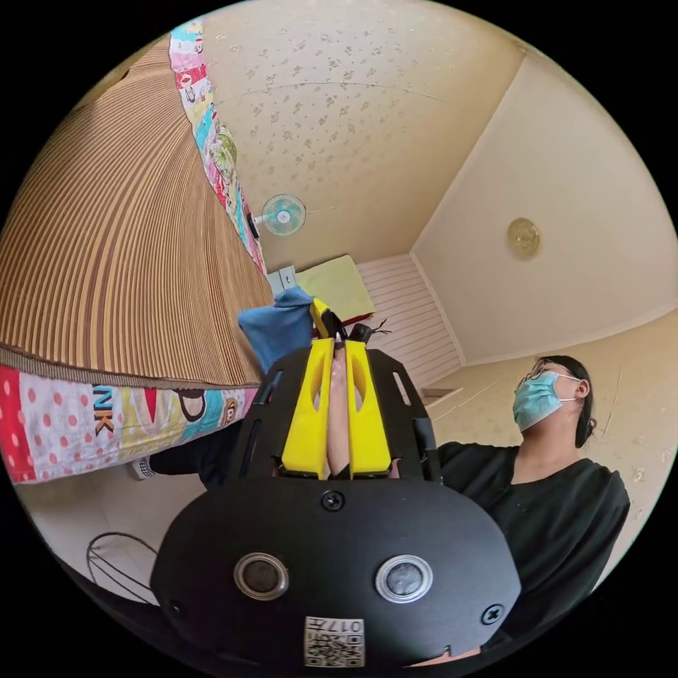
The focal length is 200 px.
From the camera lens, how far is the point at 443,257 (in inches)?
109.31

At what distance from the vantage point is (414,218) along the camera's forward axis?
8.152ft

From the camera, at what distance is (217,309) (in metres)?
0.490

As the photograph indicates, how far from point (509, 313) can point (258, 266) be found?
114.44 inches

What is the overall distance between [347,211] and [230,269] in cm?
189.5

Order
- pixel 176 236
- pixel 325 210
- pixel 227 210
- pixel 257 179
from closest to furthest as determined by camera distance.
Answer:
pixel 176 236 < pixel 227 210 < pixel 257 179 < pixel 325 210

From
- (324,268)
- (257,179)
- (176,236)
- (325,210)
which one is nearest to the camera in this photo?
(176,236)

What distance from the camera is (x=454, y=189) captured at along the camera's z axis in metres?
1.950

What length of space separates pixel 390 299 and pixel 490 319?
1588mm

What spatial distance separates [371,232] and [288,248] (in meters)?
1.182

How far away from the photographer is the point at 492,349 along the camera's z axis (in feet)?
8.203

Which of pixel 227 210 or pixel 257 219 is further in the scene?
pixel 257 219

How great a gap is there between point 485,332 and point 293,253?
296.8cm

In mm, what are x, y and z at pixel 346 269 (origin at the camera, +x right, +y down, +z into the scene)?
(71, -1125, 2762)

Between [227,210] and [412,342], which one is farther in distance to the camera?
[412,342]

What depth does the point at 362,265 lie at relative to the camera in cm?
319.9

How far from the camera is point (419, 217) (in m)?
2.493

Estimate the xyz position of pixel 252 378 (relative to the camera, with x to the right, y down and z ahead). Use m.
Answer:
(-0.282, 0.100, 0.591)

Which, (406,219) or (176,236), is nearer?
(176,236)

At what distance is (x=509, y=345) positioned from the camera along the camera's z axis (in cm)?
218.2

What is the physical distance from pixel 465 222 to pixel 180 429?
3.259 meters

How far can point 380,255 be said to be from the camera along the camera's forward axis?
3180 millimetres

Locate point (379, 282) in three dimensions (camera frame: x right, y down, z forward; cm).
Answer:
(63.4, -106.9, 318.1)
